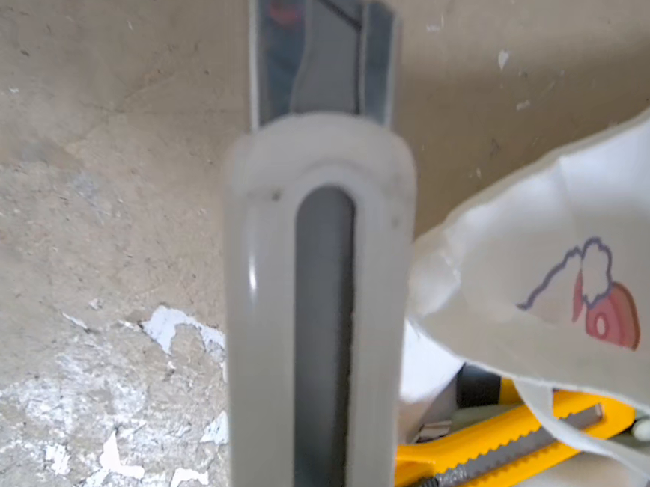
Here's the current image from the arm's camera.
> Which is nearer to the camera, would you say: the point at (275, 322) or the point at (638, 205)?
point at (275, 322)
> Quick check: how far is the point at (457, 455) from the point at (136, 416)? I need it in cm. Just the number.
13
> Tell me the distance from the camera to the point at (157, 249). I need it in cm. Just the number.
19
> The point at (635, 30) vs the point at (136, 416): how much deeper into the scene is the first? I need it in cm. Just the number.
6
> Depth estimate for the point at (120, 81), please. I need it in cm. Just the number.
19
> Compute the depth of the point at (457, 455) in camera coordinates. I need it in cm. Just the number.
20
